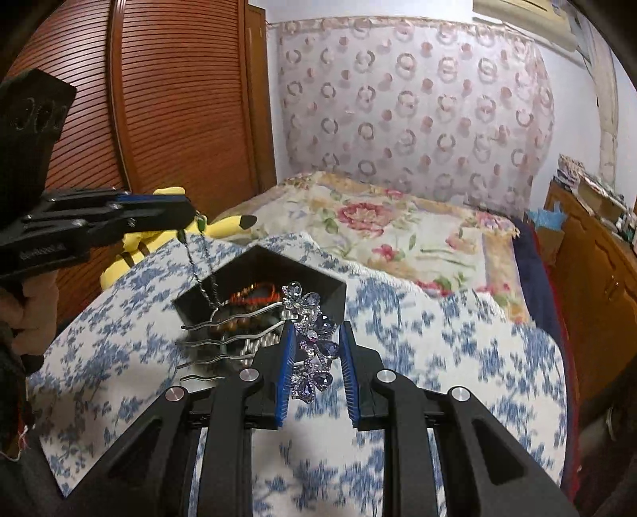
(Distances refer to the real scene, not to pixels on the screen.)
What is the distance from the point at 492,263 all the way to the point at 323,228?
27.24 inches

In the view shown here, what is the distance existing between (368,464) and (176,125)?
3.702 feet

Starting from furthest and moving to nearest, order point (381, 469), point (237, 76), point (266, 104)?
point (266, 104) > point (237, 76) > point (381, 469)

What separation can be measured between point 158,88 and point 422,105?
1.705 metres

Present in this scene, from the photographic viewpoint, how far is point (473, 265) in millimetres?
762

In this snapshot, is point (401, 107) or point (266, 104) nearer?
point (401, 107)

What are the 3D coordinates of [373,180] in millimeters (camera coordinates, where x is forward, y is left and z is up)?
(1959, -479, 752)

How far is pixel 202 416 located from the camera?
62 millimetres

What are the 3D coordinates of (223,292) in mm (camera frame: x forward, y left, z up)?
(271, 110, -28)

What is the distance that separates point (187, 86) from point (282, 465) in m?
1.188

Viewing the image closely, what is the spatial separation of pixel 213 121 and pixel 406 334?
116.2 cm

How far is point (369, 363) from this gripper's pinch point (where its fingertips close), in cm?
4.5

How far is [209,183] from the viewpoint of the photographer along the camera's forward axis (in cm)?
102.3

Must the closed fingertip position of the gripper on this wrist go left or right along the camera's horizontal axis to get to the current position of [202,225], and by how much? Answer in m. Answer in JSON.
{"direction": "left", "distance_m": 0.076}

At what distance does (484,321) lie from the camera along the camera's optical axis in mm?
242

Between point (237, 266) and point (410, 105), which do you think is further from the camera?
point (410, 105)

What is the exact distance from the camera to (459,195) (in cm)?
169.0

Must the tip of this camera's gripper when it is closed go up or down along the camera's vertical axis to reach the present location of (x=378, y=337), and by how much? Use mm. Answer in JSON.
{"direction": "down", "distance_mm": 36}

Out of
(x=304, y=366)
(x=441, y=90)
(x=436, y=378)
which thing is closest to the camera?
(x=304, y=366)

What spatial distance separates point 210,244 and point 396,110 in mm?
1805

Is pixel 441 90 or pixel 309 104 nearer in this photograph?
pixel 441 90

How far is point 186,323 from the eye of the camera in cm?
21.3

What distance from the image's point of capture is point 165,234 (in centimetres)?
61.3

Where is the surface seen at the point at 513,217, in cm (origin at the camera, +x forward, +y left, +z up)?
(149.0, -159.0, 41.3)

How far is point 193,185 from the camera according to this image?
37.15 inches

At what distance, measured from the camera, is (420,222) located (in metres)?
1.021

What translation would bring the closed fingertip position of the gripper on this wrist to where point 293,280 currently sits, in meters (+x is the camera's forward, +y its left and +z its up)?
(0.145, 0.028, 0.023)
